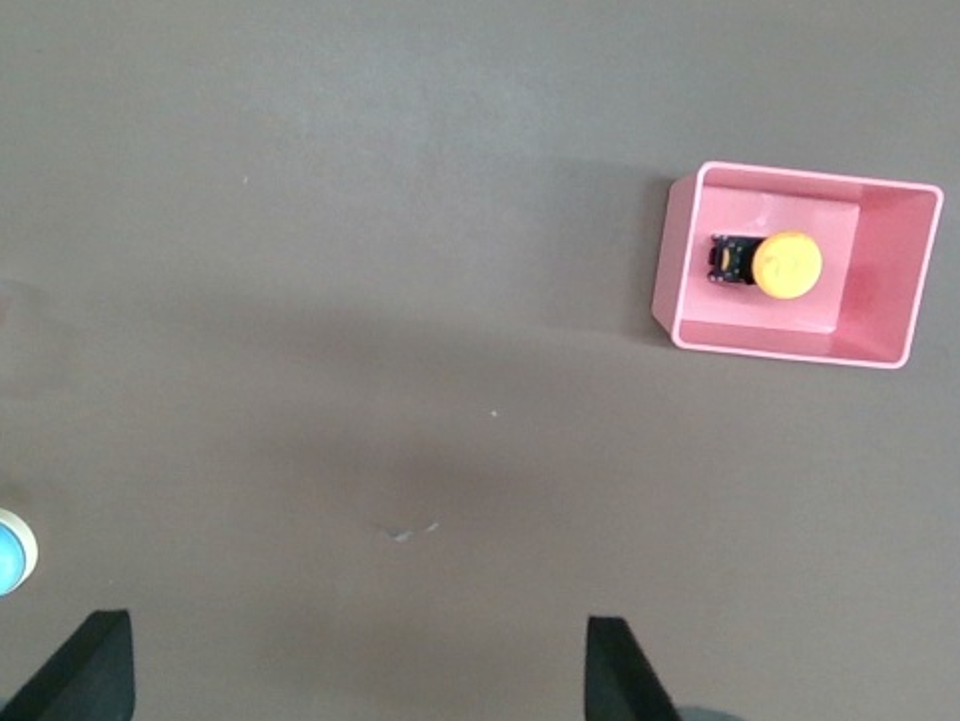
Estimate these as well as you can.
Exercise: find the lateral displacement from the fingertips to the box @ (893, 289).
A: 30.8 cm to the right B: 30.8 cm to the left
A
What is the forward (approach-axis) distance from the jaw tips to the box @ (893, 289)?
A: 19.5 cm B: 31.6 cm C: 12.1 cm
B
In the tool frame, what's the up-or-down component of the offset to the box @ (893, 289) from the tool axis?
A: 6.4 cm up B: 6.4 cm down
A
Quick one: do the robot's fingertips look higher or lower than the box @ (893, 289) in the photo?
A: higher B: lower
B
